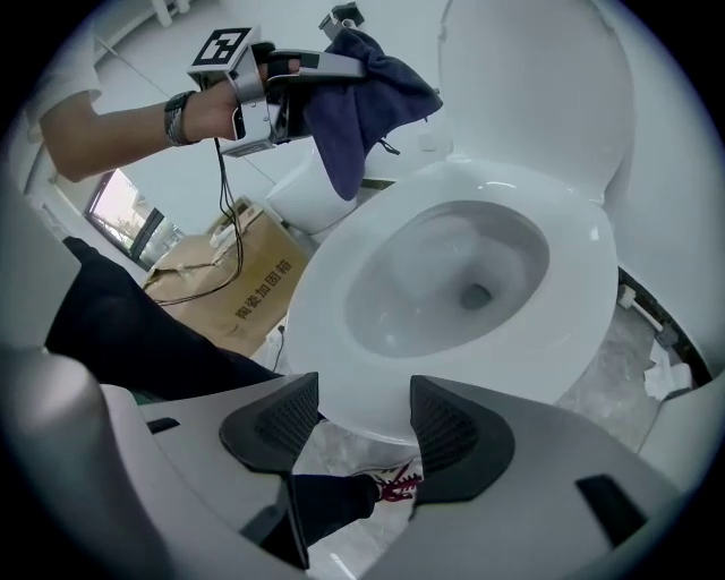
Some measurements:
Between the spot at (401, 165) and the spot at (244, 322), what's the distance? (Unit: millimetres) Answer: 1256 millimetres
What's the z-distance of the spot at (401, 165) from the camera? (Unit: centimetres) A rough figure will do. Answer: 91 centimetres
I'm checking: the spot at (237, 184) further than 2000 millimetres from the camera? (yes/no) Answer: no
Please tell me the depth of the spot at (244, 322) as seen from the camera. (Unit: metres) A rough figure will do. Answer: 0.72 metres
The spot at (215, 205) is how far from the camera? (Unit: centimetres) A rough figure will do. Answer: 104 centimetres
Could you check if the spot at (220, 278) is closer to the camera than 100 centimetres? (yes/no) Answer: yes
